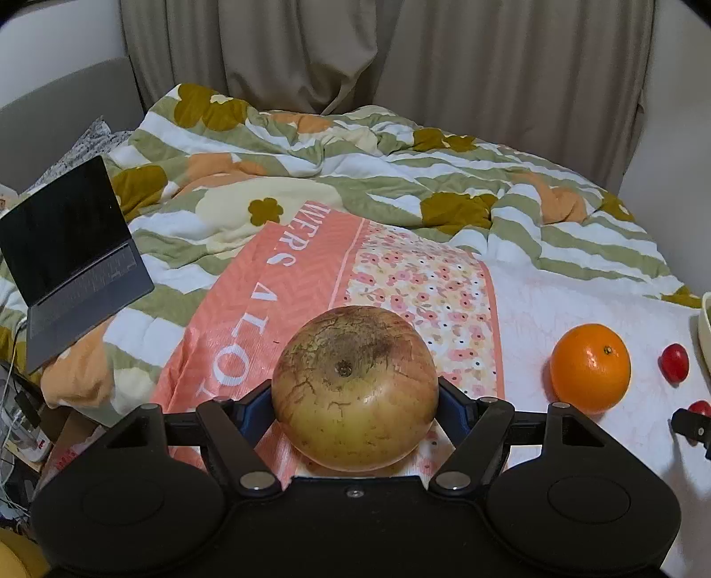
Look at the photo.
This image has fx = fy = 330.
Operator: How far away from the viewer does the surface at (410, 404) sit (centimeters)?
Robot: Maybe 11.4 cm.
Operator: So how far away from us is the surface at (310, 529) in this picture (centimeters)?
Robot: That's 4.9 cm.
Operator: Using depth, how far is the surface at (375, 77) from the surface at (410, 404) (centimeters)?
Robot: Close to 129.5 cm.
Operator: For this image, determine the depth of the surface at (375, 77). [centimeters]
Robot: It's about 103.1 cm away.
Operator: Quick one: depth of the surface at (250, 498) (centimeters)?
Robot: It's roughly 5.7 cm from the lens.
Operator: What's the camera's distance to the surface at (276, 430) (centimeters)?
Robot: Somewhere near 16.0 cm.
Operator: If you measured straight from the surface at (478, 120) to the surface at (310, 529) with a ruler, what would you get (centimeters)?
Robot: About 142.7 cm, straight-line.
